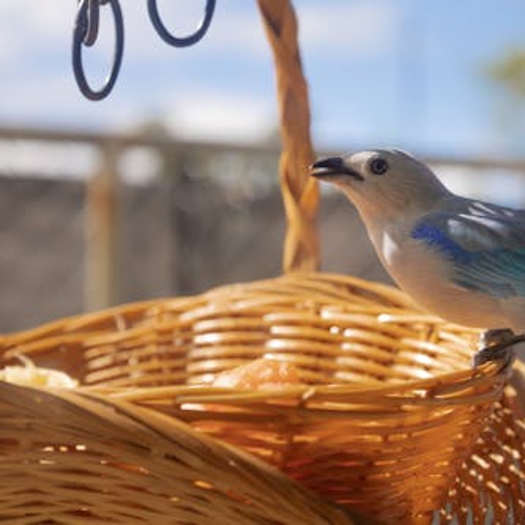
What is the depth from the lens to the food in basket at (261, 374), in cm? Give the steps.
Edges: (211, 383), (300, 378)
Physical size parallel to the image plane ~ 2.5 cm
Size in the image = sqrt((300 - 211)**2 + (383 - 378)**2) = 89 px
Focal length ~ 2940 px
Distance from the camera = focal length * physical size / size in the image = 2940 * 2.5 / 89 = 82.6 cm
